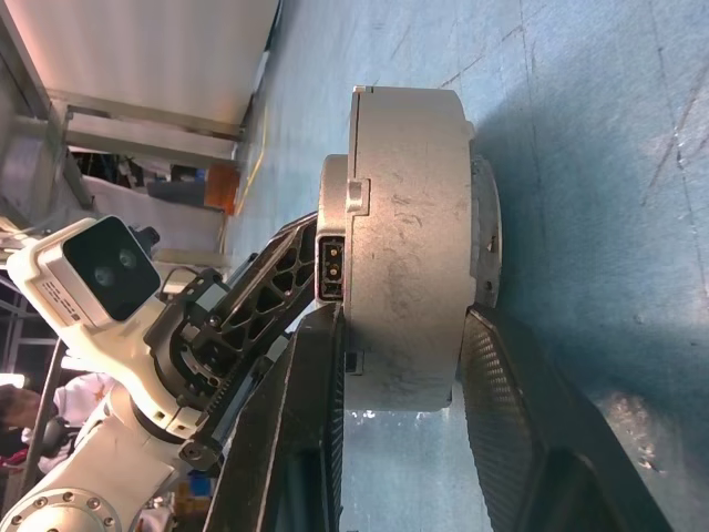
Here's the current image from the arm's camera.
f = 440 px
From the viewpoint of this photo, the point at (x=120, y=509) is 208 millimeters away.
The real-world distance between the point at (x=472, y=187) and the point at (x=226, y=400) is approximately 133 millimeters.
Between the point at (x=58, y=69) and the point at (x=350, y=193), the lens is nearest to the point at (x=350, y=193).
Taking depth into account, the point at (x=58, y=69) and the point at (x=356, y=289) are 970 millimeters apart.
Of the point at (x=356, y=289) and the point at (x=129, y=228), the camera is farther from the point at (x=129, y=228).
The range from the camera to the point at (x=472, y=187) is 95 millimeters.
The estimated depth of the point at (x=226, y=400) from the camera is 179 millimeters.
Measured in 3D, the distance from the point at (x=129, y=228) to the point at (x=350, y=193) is 146 millimeters.
